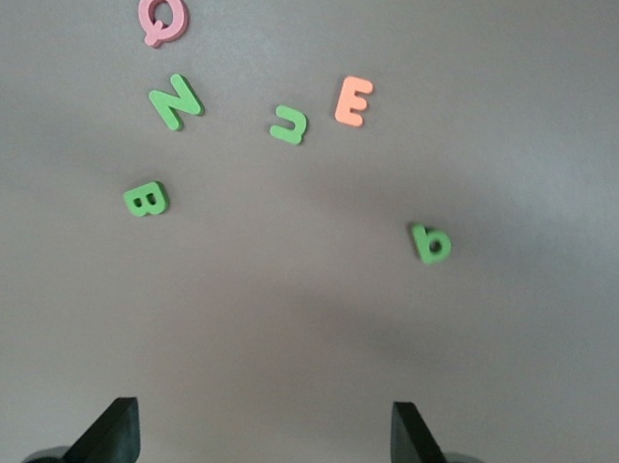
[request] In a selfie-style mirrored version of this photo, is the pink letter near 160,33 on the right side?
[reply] Yes.
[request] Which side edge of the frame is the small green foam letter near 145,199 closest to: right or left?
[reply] Left.
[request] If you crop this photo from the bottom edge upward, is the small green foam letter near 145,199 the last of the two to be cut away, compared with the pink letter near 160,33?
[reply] No.
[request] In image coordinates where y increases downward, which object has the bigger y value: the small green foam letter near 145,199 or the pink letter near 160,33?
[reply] The small green foam letter.
